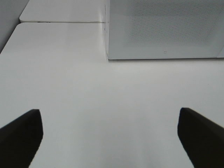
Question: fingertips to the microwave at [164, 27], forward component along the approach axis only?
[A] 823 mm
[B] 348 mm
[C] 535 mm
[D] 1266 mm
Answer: B

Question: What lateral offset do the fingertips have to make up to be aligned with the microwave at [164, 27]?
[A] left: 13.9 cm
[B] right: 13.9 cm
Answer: B

